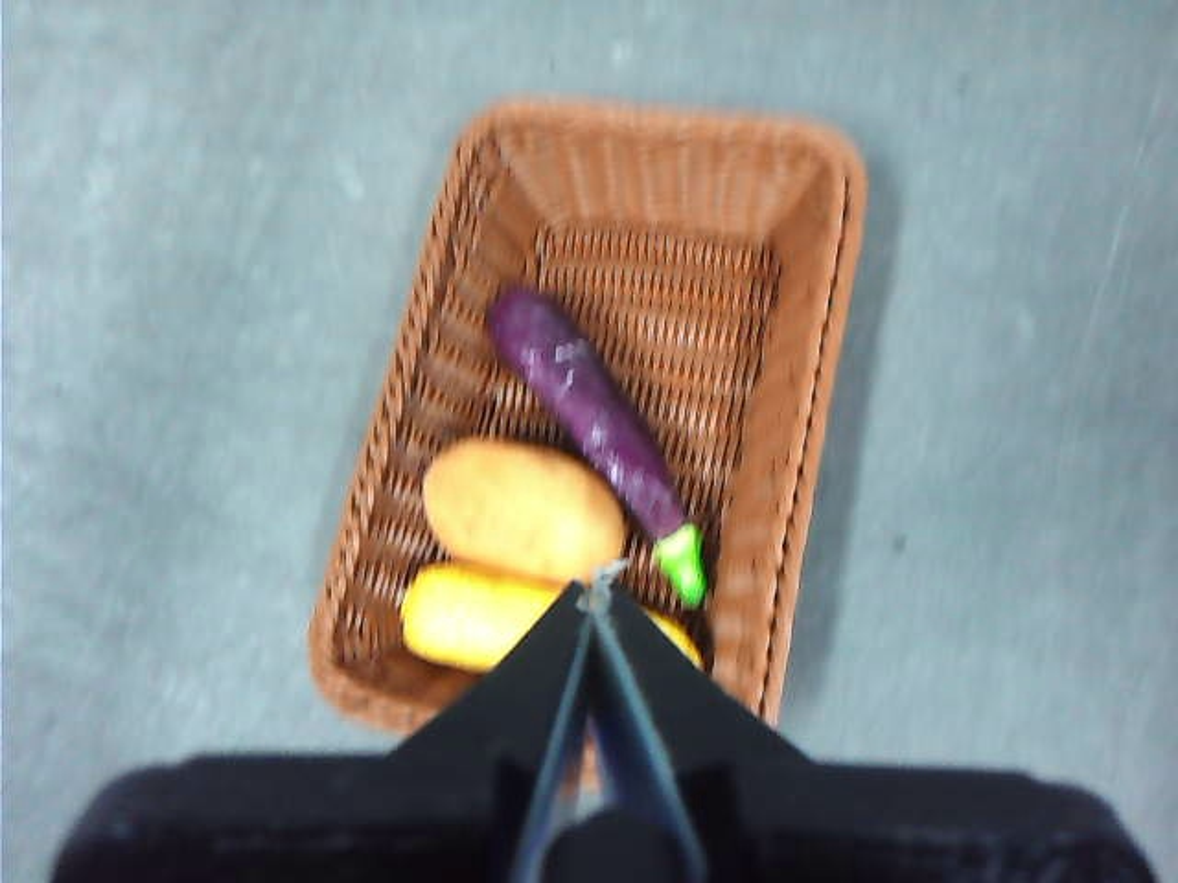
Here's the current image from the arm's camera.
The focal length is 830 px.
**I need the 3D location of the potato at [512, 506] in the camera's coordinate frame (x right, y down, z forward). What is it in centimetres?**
-3.7, 2.8, 34.1

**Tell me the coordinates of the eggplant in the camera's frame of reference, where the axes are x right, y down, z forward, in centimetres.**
-3.0, -4.6, 37.8

